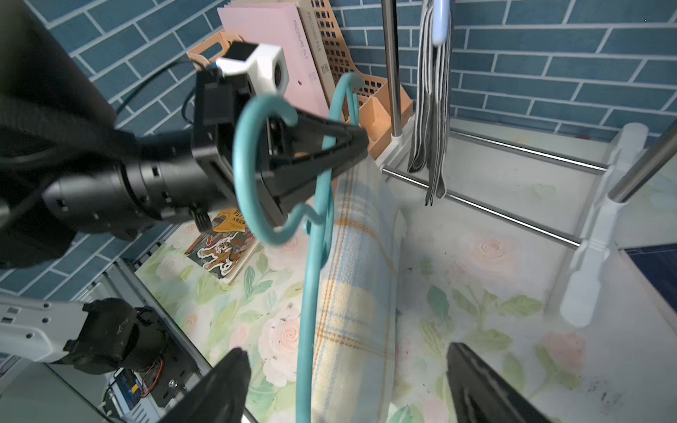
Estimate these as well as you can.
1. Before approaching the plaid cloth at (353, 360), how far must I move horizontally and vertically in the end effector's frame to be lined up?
right 0.4 inches / down 4.3 inches
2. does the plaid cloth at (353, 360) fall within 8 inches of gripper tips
yep
